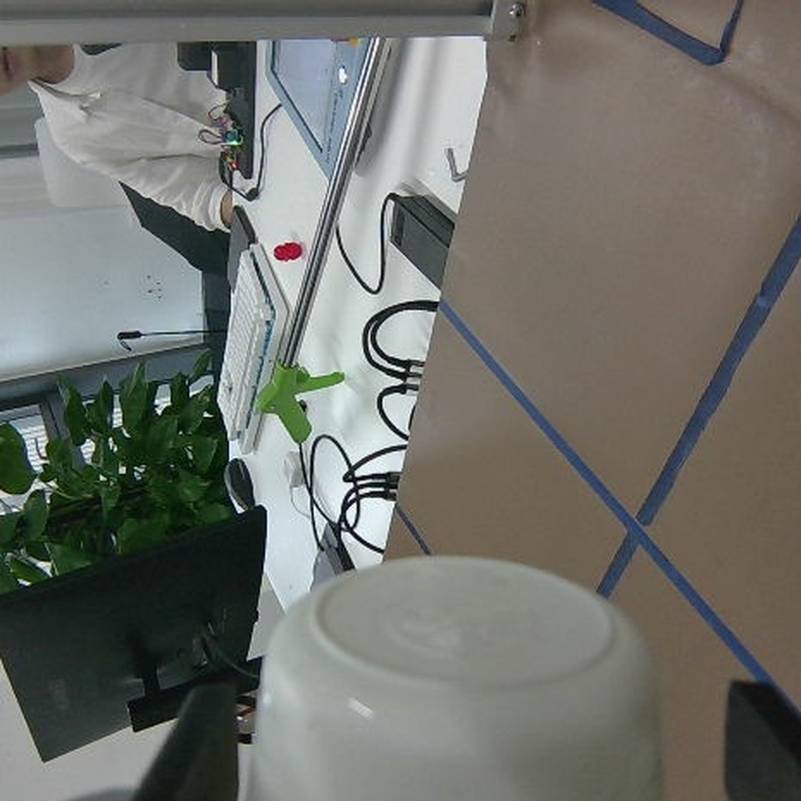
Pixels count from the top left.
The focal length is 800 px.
**Question:** What horizontal-and-vertical displacement aligns the gripper with the white cup at (441, 689)? Report lengths in millimetres. Just the number. Use signs: + is right and down.
**Answer:** [-8, -24]

